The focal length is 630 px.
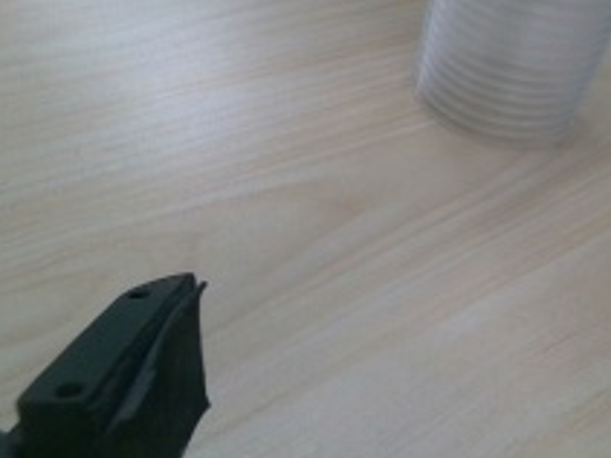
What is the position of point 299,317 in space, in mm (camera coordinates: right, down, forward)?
(-1, 26, 182)

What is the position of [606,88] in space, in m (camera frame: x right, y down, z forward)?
(0.138, -0.064, 0.283)

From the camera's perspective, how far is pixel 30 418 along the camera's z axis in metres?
0.067

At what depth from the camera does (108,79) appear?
253mm

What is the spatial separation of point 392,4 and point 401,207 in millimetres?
143

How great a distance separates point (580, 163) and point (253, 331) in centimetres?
15.0

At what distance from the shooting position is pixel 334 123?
24.6 centimetres

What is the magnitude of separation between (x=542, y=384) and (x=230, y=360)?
0.088m

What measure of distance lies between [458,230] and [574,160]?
0.226 ft

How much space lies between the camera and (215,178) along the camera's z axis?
0.722ft

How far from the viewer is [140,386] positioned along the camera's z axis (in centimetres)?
7.5

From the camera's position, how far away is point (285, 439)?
0.156m

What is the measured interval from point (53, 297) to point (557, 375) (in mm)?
145

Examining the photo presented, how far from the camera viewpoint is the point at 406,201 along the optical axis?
0.720ft

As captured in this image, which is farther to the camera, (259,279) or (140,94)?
(140,94)

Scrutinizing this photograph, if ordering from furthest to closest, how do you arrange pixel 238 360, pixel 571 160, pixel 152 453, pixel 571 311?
1. pixel 571 160
2. pixel 571 311
3. pixel 238 360
4. pixel 152 453

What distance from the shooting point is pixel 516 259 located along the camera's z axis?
205mm

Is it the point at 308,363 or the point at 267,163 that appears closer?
the point at 308,363

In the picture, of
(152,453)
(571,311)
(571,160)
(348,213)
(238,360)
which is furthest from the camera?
(571,160)

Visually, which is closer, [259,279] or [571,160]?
[259,279]

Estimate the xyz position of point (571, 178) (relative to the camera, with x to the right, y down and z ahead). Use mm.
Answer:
(103, -19, 236)

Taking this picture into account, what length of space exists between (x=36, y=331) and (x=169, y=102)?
0.107 metres

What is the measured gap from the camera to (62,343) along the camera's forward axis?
171 millimetres
